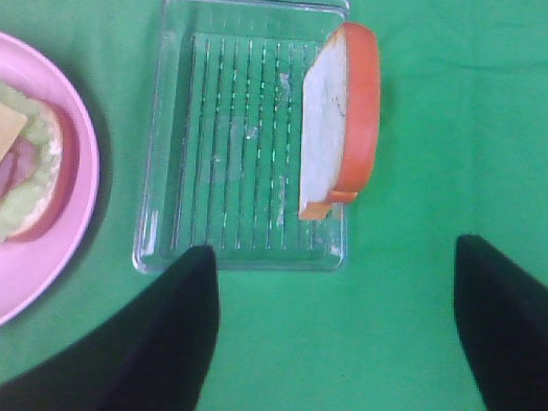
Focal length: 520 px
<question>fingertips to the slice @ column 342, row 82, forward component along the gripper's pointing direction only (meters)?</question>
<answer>0.178 meters.</answer>
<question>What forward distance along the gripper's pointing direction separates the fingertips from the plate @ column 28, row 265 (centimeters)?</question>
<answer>19.8 centimeters.</answer>
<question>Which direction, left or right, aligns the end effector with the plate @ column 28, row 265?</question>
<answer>Left.</answer>
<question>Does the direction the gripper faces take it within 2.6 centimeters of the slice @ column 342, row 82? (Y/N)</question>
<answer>Y.</answer>
